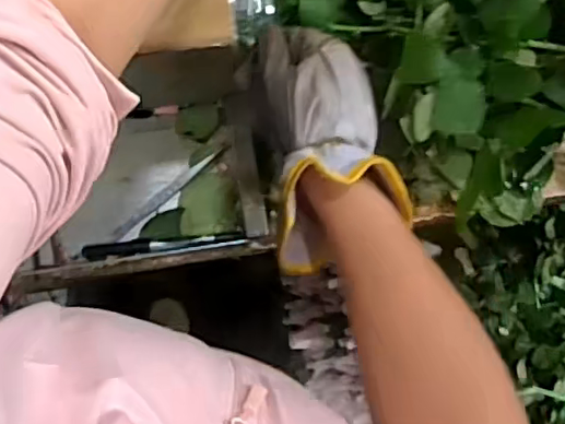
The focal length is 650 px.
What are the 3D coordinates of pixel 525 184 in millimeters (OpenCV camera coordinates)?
(240, -28, 643)

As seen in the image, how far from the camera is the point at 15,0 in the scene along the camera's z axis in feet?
0.707

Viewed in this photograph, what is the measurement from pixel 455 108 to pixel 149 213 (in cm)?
29.0

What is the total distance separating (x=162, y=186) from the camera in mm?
593

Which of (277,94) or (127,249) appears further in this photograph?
(127,249)

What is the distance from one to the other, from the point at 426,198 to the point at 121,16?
0.415 m

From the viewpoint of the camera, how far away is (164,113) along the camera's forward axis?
0.591 meters

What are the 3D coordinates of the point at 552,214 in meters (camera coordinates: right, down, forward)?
(0.473, 0.005, 1.140)

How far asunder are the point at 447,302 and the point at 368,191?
82 mm

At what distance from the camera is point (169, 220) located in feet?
1.945

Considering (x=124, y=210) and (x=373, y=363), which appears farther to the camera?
(x=124, y=210)

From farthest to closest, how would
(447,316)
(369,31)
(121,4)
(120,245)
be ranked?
(120,245) → (369,31) → (447,316) → (121,4)

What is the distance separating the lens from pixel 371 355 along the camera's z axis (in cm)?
40.5

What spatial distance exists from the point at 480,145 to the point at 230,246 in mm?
243

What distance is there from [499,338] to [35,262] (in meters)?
0.767

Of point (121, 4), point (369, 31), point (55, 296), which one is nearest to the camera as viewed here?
point (121, 4)

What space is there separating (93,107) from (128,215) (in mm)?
354

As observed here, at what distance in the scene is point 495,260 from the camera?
1.084 meters

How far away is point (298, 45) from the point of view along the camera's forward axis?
0.443 m

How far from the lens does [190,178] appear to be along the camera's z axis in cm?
59.9

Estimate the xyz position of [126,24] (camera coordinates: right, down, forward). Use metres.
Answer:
(-0.067, -0.080, 0.279)

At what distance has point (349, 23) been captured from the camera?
502mm

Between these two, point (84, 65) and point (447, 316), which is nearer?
point (84, 65)
